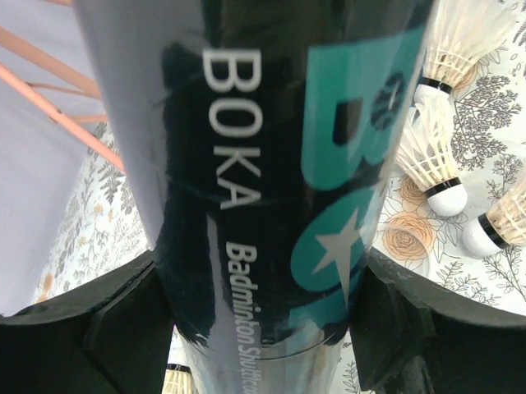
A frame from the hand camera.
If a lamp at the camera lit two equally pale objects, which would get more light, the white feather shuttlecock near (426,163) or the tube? the tube
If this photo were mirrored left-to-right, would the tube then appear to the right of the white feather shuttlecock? yes
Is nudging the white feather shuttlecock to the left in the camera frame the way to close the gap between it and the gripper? yes
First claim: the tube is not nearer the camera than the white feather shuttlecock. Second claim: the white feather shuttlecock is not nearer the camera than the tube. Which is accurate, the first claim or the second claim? the second claim
